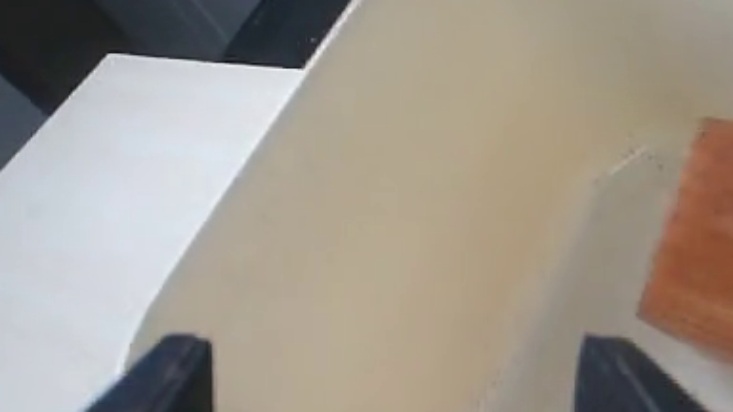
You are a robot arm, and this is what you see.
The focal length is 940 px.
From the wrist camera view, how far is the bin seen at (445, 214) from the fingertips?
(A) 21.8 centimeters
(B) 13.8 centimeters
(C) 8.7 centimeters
A

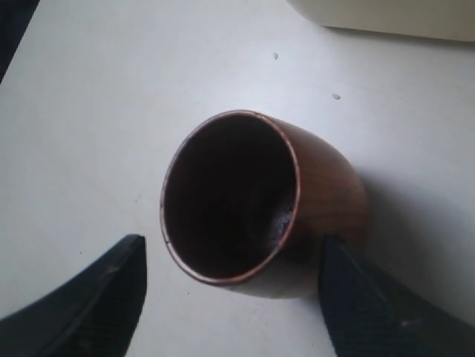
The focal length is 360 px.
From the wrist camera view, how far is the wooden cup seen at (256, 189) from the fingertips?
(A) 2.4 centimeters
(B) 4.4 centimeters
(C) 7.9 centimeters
C

